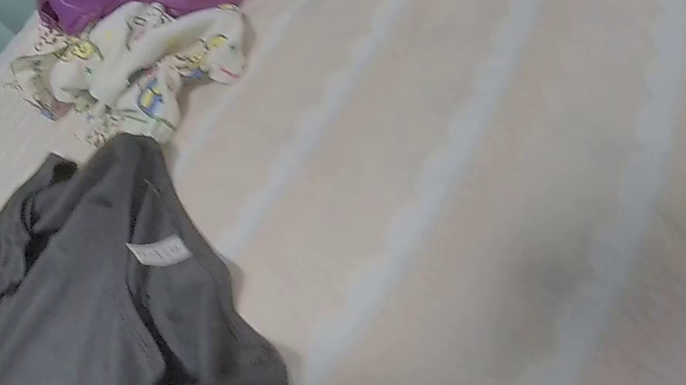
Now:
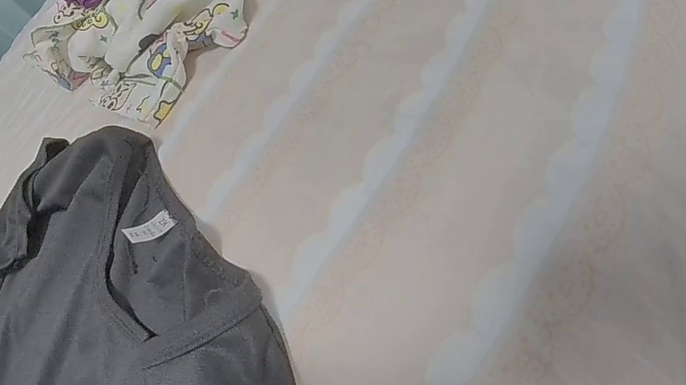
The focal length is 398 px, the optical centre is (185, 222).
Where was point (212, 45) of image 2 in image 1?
[208, 81]
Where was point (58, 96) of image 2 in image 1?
[40, 126]
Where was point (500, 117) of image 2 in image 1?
[539, 183]
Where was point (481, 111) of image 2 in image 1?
[518, 174]
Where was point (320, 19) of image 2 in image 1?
[328, 55]
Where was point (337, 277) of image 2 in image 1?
[359, 366]
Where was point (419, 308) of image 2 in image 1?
out of view
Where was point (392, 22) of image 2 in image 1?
[411, 62]
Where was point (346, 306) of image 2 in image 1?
out of view
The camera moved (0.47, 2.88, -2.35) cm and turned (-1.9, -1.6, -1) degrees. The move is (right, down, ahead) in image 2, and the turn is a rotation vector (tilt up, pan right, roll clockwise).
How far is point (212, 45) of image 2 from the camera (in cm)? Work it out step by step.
Same point in image 1: (208, 81)
Lens distortion: too large to triangulate
Estimated depth ≈ 31.5 cm
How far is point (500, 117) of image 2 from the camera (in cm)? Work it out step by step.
Same point in image 1: (539, 183)
Lens distortion: too large to triangulate
Estimated depth ≈ 14.1 cm
